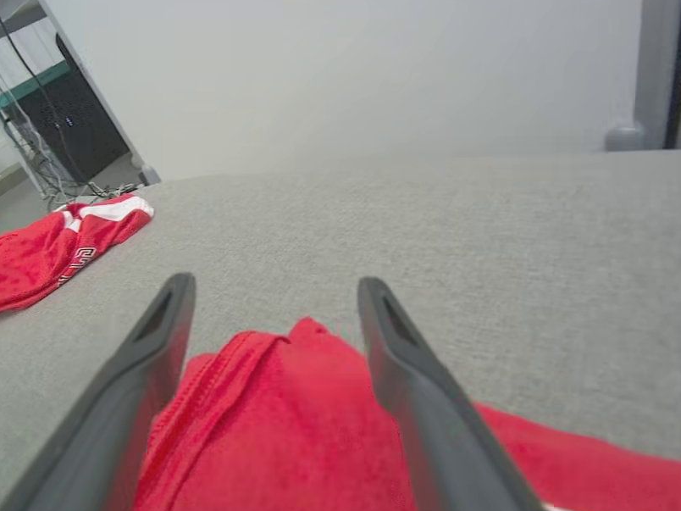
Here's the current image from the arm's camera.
Input: Given 4.7 centimetres, is pixel [467, 455] nearer the camera than that?
Output: no
Input: If you measured straight from pixel [507, 200] to pixel [595, 322] with a ruler, what would you get?
Output: The 3D distance between pixel [507, 200] and pixel [595, 322] comes to 11.1 centimetres.
Input: What's the camera depth reading for pixel [150, 126]?
Output: Pixel [150, 126] sits 90.9 centimetres from the camera.
